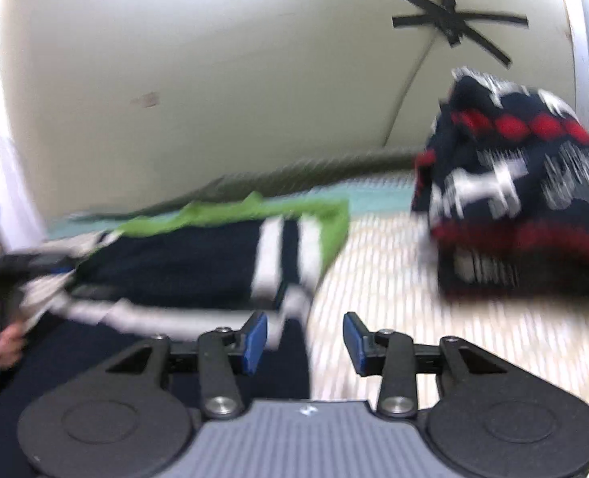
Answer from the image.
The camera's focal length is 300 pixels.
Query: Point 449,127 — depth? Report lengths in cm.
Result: 23.7 cm
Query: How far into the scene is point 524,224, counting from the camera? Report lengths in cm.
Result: 17.4 cm
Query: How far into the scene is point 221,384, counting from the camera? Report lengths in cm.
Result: 6.4 cm
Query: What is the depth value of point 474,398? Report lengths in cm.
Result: 5.0 cm
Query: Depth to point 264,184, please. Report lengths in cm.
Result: 48.0 cm
